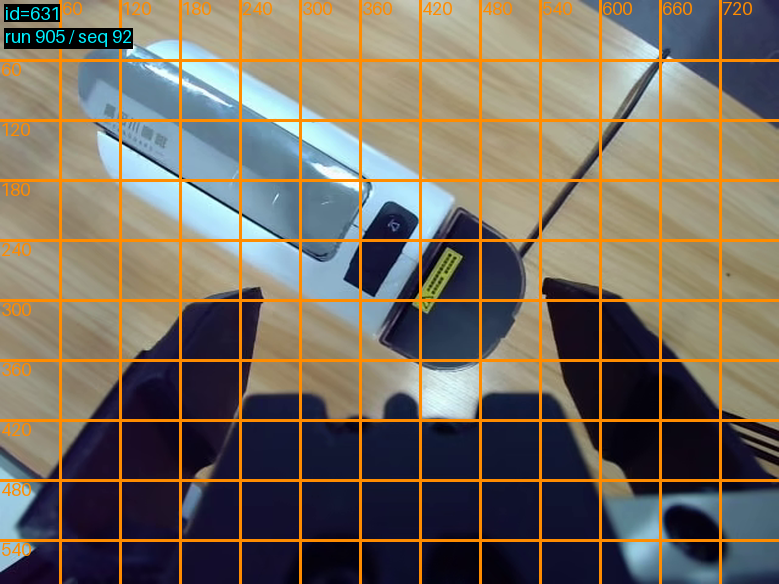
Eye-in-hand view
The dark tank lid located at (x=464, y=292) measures 2.6 inches across.
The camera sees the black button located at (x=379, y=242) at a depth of 7.4 inches.
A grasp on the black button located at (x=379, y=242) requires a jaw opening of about 0.8 inches.
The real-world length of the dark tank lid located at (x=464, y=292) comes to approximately 3.9 inches.
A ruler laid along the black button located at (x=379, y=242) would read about 1.9 inches.
